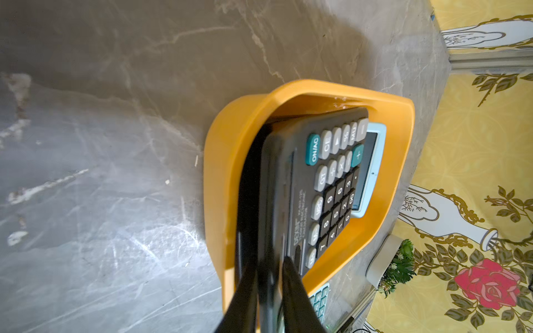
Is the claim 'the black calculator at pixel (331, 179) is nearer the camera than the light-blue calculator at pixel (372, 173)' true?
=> yes
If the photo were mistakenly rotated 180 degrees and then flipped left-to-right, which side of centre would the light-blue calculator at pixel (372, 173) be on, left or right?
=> right
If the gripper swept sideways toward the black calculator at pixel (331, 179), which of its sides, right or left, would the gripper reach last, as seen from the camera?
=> right
